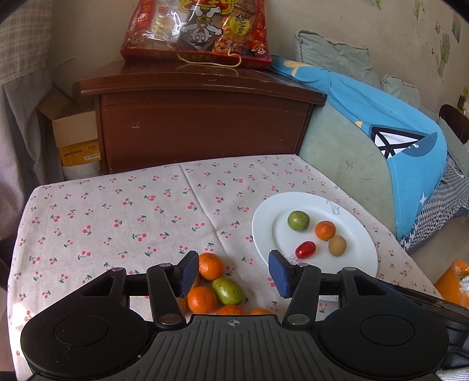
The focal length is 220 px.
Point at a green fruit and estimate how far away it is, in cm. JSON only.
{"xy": [227, 290], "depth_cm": 20.3}
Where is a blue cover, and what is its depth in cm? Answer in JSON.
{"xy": [395, 140], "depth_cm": 29.4}
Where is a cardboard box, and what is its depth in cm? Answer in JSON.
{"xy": [76, 137], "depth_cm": 39.3}
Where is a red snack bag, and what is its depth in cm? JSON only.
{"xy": [196, 30], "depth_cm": 39.8}
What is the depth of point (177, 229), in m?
0.28
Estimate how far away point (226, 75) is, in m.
0.33
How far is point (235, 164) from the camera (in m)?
0.42
